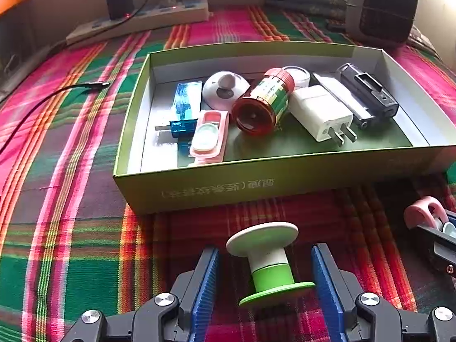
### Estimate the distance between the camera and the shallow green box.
I'd say 4.9 inches.

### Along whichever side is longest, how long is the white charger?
It comes to about 2.1 inches.

